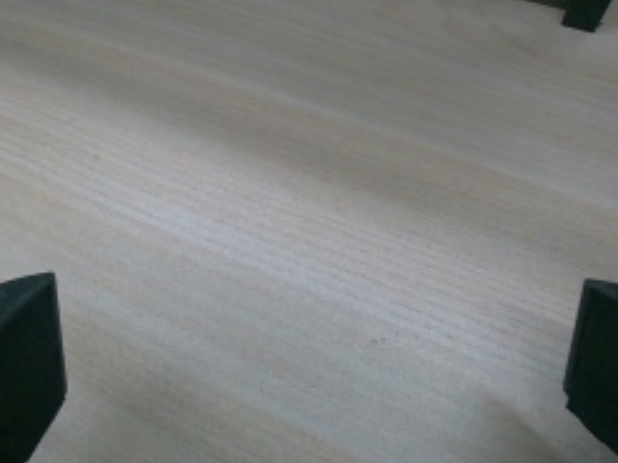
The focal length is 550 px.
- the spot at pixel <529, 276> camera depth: 12.5 centimetres
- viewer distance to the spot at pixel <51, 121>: 14.9 centimetres
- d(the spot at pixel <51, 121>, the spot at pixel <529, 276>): 13.1 centimetres
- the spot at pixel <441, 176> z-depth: 14.2 centimetres
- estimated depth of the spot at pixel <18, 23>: 17.6 centimetres
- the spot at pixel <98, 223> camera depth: 12.9 centimetres
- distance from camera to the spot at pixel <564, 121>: 15.5 centimetres
